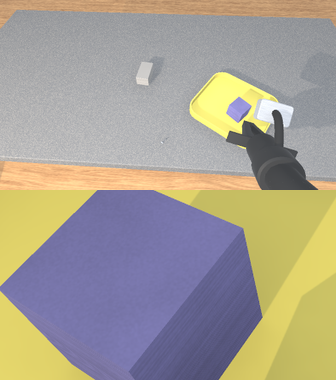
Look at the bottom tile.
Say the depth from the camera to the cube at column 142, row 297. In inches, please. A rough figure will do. Somewhere near 4 inches.
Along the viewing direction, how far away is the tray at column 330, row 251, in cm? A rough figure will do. 15 centimeters, roughly.
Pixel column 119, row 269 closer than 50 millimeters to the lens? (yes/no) no
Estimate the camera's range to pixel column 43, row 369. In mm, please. 149 millimeters.
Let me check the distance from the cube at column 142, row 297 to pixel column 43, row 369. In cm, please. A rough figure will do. Estimated: 6 centimeters.
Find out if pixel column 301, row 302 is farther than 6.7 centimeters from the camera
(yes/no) yes
